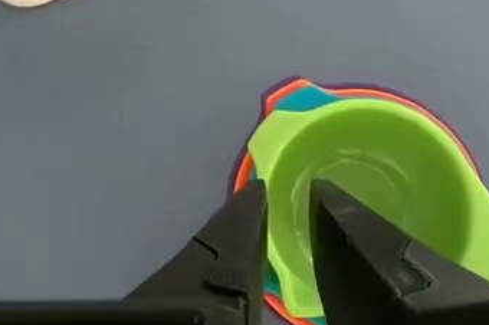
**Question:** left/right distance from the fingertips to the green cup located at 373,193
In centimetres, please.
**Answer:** Right by 2.8 centimetres.

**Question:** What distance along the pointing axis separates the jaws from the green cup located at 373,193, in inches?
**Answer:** 1.5 inches.

